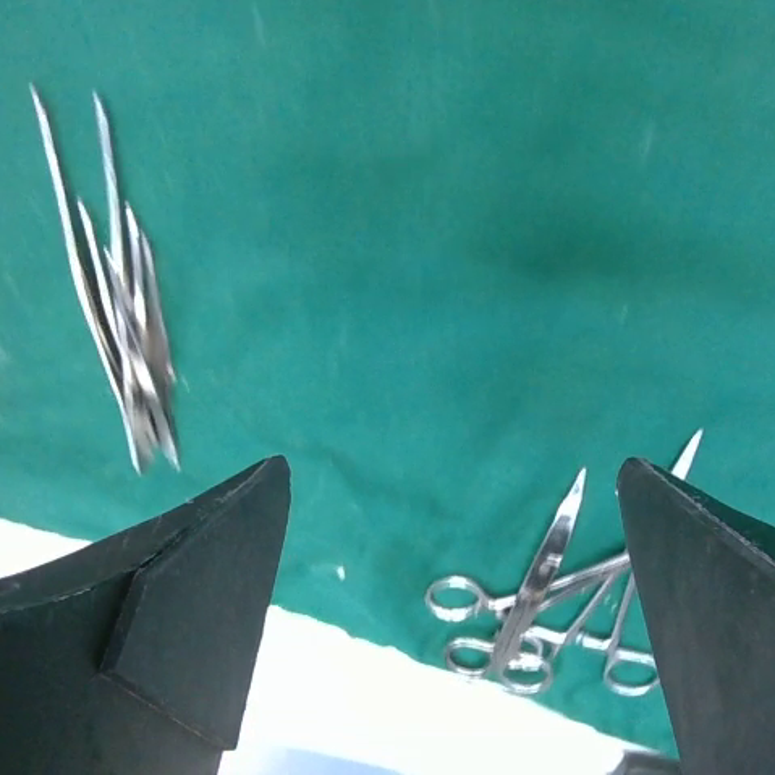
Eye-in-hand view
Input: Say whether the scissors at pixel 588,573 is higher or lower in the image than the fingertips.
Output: lower
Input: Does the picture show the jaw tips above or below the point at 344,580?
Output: above
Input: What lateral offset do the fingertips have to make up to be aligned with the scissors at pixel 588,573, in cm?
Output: right 5.6 centimetres
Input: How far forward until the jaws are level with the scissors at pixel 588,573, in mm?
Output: 34 millimetres
